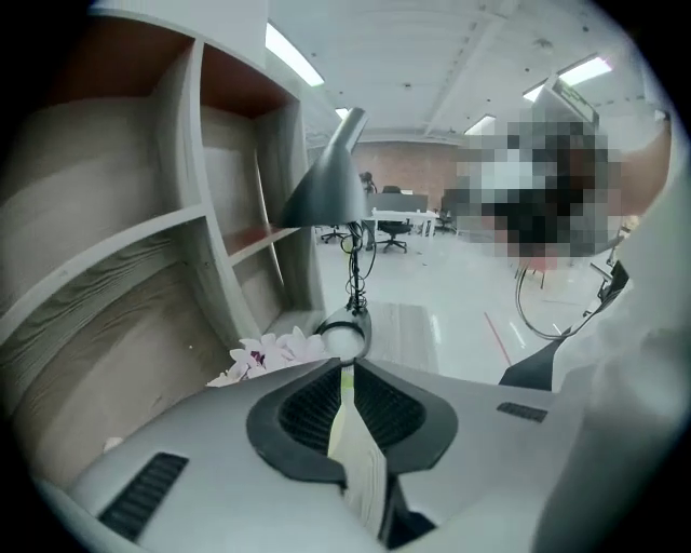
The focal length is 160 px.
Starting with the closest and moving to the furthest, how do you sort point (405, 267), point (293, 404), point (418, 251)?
1. point (293, 404)
2. point (405, 267)
3. point (418, 251)

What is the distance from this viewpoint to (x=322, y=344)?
0.704 ft

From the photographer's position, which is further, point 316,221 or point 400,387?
point 316,221

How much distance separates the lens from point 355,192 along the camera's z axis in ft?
0.655

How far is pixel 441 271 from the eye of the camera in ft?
7.052

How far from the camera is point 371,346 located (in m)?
0.384

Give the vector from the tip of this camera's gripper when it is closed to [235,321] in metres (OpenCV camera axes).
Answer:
(-0.176, 0.012, 0.106)

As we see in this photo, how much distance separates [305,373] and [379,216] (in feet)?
7.693

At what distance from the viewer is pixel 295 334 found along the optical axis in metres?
0.224

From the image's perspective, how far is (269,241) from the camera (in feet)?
0.791

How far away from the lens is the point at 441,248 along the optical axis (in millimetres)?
2838

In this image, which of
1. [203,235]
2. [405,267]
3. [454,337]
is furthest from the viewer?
[405,267]

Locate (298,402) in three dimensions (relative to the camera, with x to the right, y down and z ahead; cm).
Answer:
(-2.3, 6.0, 6.6)

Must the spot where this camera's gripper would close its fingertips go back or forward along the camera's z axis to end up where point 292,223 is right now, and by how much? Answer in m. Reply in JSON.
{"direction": "forward", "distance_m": 0.070}

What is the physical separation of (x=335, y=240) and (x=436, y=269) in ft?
6.696

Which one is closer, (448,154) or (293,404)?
(293,404)

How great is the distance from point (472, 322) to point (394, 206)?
1.706 meters

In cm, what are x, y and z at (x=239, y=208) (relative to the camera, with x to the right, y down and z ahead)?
(-23.9, -15.4, 31.0)

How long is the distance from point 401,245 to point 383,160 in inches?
109.64

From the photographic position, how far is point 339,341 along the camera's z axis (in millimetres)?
402

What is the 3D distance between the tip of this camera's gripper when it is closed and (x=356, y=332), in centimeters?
33.0

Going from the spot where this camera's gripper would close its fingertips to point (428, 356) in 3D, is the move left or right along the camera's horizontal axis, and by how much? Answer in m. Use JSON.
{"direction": "right", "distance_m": 0.186}

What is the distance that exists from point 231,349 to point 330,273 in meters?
1.899

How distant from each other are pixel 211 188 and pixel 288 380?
1.162ft

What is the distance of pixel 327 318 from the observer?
1.491 ft

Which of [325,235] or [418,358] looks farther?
[325,235]

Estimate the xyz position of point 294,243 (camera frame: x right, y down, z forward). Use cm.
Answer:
(-13.9, -9.2, 41.8)
